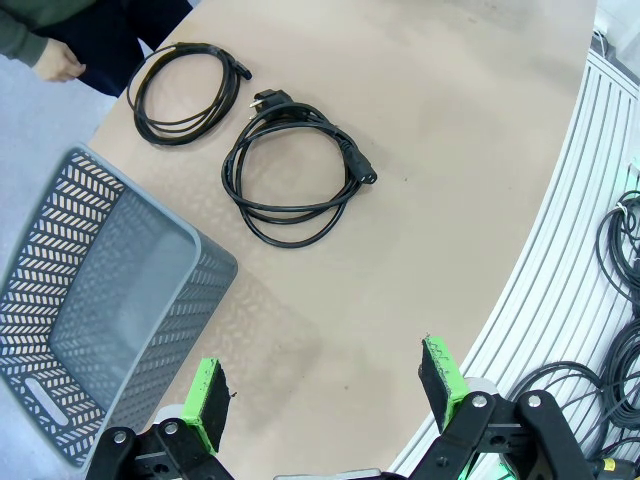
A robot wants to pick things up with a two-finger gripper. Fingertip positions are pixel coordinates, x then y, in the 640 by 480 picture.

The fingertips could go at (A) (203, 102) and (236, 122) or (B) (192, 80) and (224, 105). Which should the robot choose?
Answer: A

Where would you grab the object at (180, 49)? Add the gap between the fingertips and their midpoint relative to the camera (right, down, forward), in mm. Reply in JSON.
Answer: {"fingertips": [[198, 102], [231, 131]], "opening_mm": 72, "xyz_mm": [-128, -170, 439]}

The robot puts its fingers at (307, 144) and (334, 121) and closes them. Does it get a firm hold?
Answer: Yes

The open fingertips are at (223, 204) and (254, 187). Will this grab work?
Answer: No

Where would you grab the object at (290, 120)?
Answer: [[300, 143], [331, 118]]

